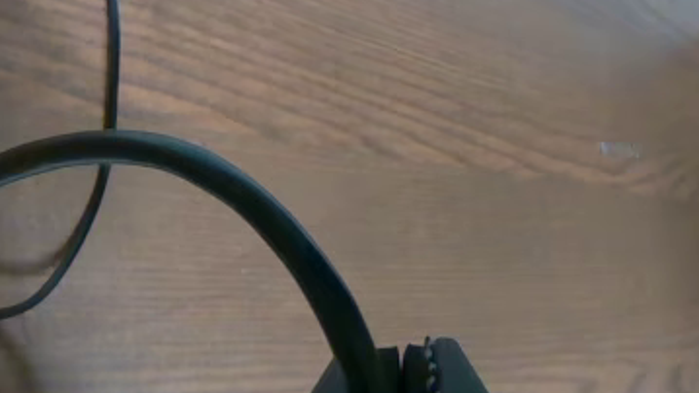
Question: Range to the surface at (x=386, y=253)?
(A) 0.445m (B) 0.626m (C) 0.881m (D) 1.241m
Answer: (A)

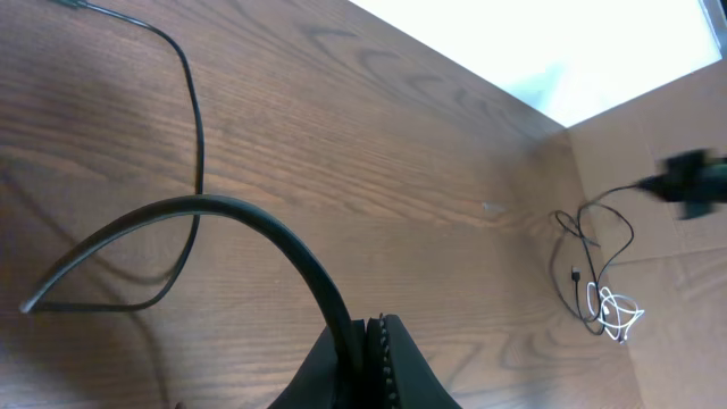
Question: Range to the surface at (x=484, y=261)?
(A) 0.174m (B) 0.404m (C) 0.617m (D) 0.265m
Answer: (C)

